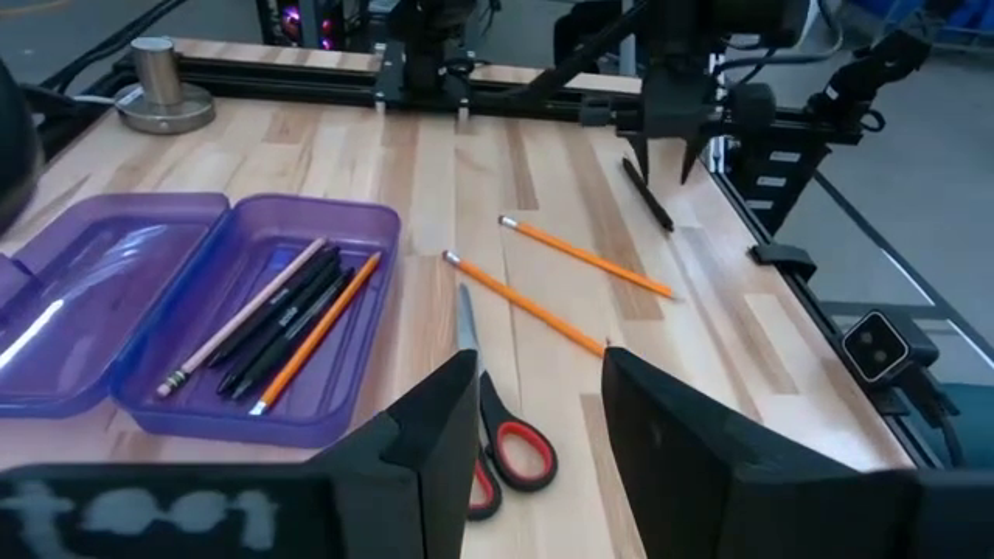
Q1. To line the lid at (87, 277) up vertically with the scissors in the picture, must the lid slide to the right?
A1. yes

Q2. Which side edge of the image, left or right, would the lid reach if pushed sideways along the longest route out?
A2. right

